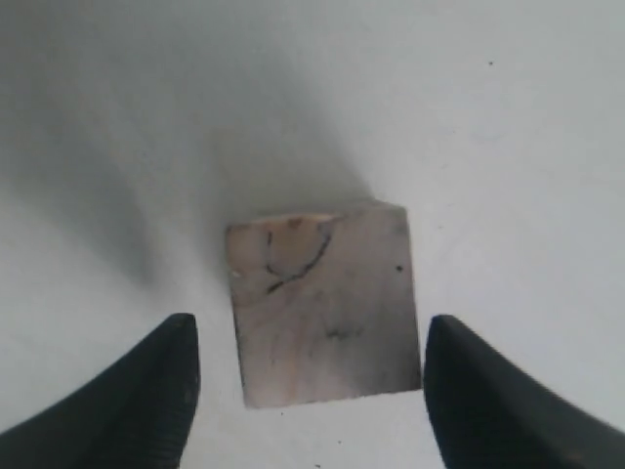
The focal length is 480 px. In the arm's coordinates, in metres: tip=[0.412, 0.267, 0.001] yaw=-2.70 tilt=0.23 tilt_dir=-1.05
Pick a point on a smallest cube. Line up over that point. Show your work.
Smallest cube: pixel (324, 313)
Where the gripper would land: (308, 343)
Gap right in the image ≈ 0.003 m
Gap up in the image ≈ 0.013 m
Image right, in the arm's axes = (cos(yaw), sin(yaw)) = (cos(-2.70), sin(-2.70)) = (-0.904, -0.427)
Image up, in the arm's axes = (-sin(yaw), cos(yaw)) = (0.427, -0.904)
Move = gap right × image right + gap up × image up = 0.003 × (-0.904, -0.427) + 0.013 × (0.427, -0.904) = (0.003, -0.013) m
Target = tip + move = (0.412, 0.267) + (0.003, -0.013) = (0.415, 0.254) m
Distance to move = √(0.003² + (-0.013)²) = 0.013 m
Already lined up (within 0.02 m)? 0.013 < 0.02, so yes
